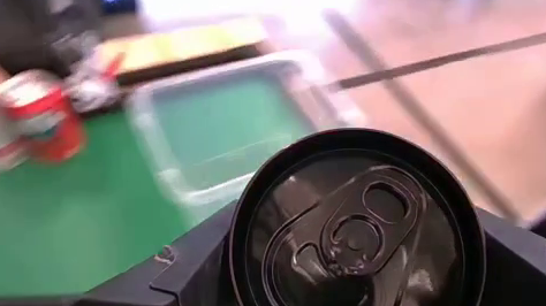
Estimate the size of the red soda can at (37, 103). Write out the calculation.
Real span ≈ 12.8 cm
Opposite edges: (19, 74), (69, 156)
Span in the image = sqrt((69 - 19)^2 + (156 - 74)^2) = 96 px
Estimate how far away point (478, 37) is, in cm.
251.6
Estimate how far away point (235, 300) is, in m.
0.087
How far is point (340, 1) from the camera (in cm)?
245.2
